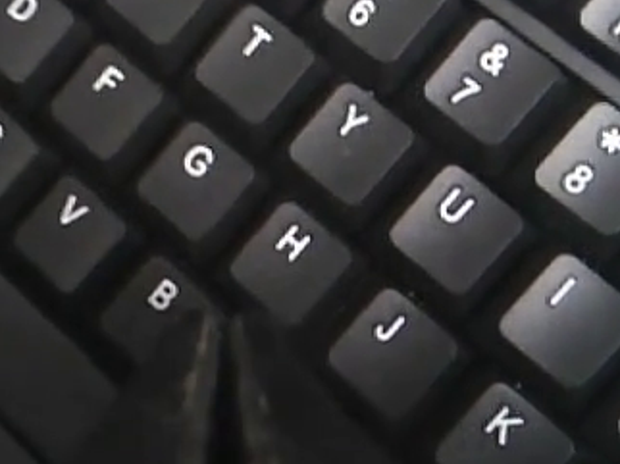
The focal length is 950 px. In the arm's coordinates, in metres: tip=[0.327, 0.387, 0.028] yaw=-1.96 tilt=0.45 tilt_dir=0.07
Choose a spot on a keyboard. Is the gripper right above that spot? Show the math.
Keyboard: at (22, 51)
Where the gripper would land: (246, 402)
Offset right in the picture ≈ -0.037 m
Offset up in the picture ≈ 0.052 m
Picture right, in the arm's axes = (cos(yaw), sin(yaw)) = (cos(-1.96), sin(-1.96)) = (-0.379, -0.925)
Picture up, in the arm's axes = (-sin(yaw), cos(yaw)) = (0.925, -0.379)
Move = offset right × picture right + offset up × picture up = -0.037 × (-0.379, -0.925) + 0.052 × (0.925, -0.379) = (0.062, 0.015) m
New position = tip + move = (0.327, 0.387) + (0.062, 0.015) = (0.389, 0.402) m
Distance to move = √(0.062² + 0.015²) = 0.064 m
Lined up (within 0.02 m)? 0.064 ≥ 0.02, so no
